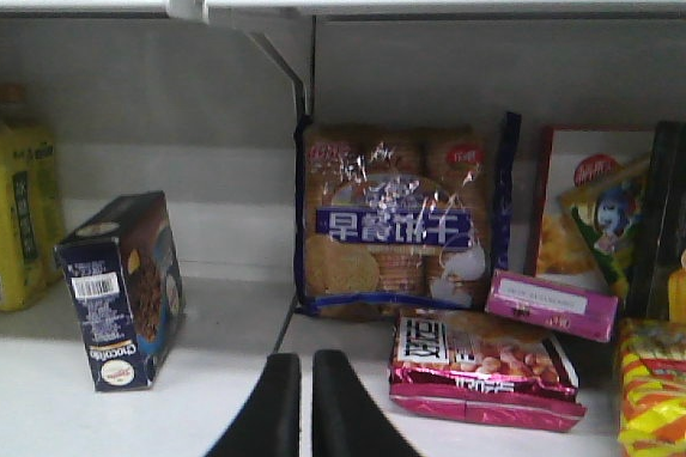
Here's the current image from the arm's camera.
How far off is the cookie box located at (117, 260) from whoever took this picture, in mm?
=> 412mm
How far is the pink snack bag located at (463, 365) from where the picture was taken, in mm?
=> 391mm
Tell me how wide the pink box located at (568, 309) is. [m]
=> 0.032m
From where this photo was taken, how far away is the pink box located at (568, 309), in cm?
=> 42.2cm
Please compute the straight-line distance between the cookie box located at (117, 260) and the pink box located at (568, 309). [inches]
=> 12.5in
